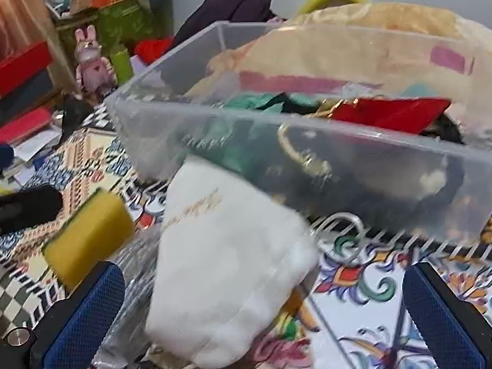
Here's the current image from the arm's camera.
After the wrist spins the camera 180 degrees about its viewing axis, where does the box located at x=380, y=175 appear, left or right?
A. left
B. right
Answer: A.
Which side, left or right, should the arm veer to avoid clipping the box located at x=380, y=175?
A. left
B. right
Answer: A.
